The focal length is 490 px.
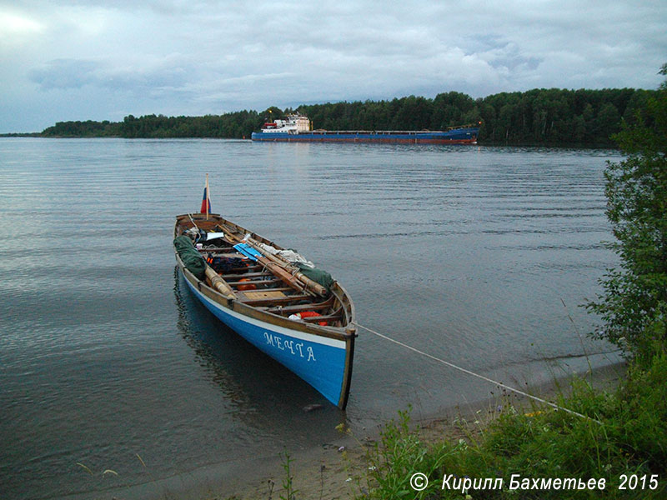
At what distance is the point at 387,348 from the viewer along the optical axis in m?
10.6

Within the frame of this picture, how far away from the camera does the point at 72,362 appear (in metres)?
9.78

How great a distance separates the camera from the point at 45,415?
799 cm

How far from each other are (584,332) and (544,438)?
7318 mm

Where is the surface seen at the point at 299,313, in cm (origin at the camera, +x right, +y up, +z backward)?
(-64, -121, -938)

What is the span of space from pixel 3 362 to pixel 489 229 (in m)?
19.1

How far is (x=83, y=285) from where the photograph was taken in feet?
47.5

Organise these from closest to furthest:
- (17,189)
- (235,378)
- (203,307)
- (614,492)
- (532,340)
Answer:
(614,492) → (235,378) → (532,340) → (203,307) → (17,189)

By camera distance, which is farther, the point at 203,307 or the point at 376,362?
the point at 203,307

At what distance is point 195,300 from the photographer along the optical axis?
13.6 metres

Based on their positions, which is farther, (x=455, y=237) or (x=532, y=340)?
(x=455, y=237)

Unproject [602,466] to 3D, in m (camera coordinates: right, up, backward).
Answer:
(2.42, -1.95, -4.45)

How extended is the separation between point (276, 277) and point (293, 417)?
15.1ft

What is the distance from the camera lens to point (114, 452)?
7066mm

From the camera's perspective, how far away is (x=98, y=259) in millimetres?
17266

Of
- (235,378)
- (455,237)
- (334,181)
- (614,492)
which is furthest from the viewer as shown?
(334,181)

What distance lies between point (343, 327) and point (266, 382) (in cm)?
235

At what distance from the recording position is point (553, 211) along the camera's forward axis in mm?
27719

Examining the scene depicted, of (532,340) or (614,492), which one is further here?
(532,340)

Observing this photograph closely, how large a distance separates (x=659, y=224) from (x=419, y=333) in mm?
5300

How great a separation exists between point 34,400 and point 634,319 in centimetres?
1007

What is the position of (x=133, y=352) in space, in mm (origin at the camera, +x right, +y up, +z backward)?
(-4179, -2138, -10320)

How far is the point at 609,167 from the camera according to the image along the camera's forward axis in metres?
8.77
